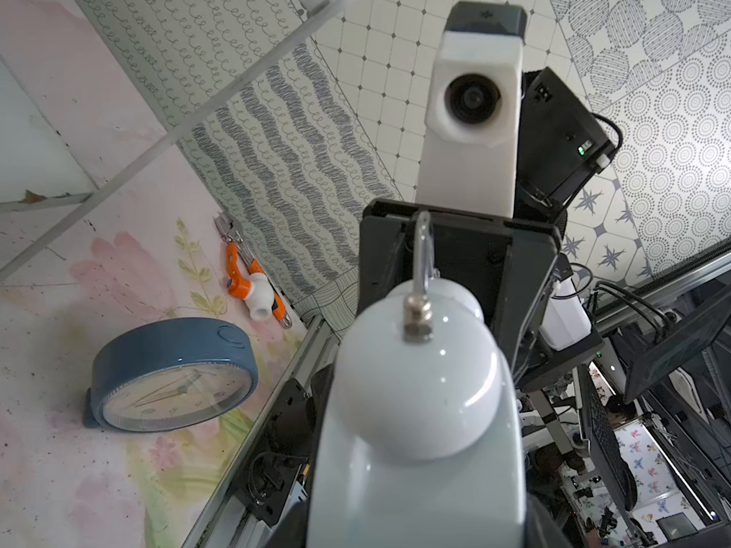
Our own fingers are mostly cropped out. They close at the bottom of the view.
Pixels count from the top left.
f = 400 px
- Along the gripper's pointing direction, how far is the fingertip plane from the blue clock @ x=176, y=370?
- That'd be 19.1 cm.
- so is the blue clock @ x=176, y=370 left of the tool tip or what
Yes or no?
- yes
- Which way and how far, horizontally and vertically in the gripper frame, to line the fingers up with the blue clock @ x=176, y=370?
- Go 18.5 cm left and 9.9 cm down.
